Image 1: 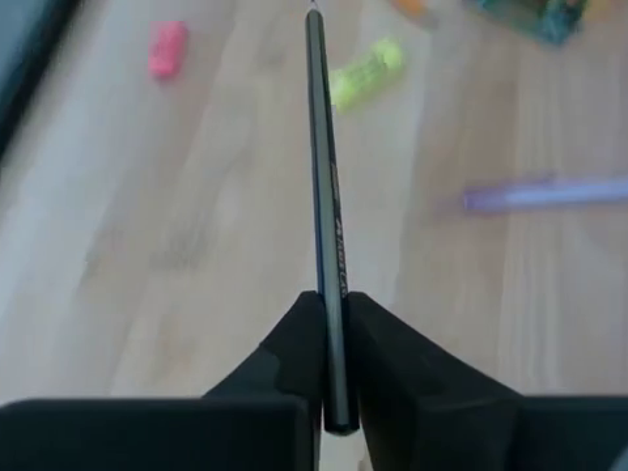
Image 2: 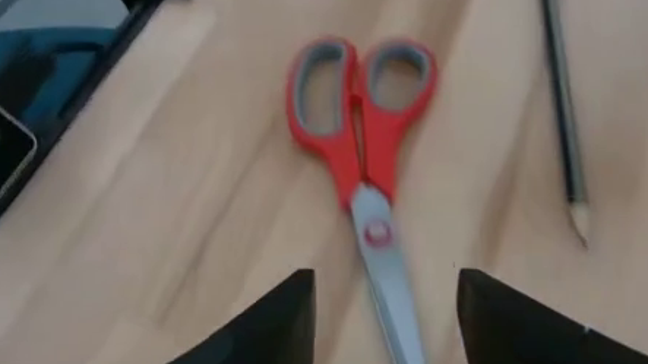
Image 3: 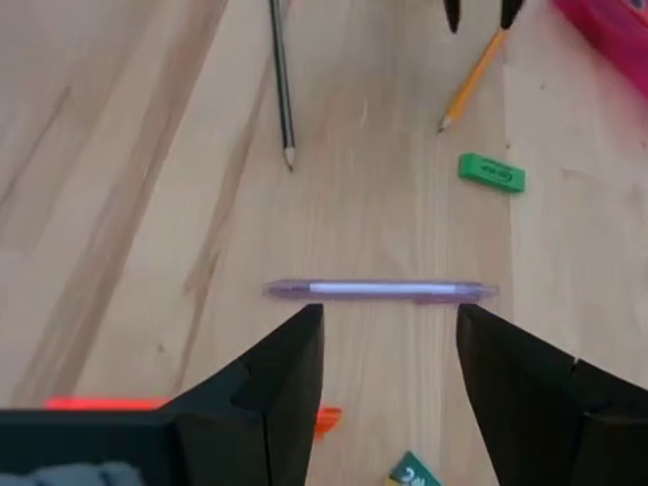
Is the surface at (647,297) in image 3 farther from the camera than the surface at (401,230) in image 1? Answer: Yes.
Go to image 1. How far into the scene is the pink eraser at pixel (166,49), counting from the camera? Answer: 300 millimetres.
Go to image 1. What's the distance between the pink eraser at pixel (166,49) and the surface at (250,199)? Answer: 144 millimetres.
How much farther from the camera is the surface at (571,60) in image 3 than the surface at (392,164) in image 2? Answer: 186 millimetres.
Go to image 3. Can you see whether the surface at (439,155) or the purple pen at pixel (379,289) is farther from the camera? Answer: The surface at (439,155).
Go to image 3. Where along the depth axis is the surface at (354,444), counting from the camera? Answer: 224 millimetres.
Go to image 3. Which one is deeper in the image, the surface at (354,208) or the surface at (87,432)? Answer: The surface at (354,208).
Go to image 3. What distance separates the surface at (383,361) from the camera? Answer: 245 millimetres.
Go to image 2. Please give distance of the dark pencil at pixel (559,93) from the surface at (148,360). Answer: 212 millimetres.
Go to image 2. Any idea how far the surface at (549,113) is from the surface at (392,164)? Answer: 77 millimetres.
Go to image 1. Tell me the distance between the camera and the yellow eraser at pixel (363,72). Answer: 249 millimetres.
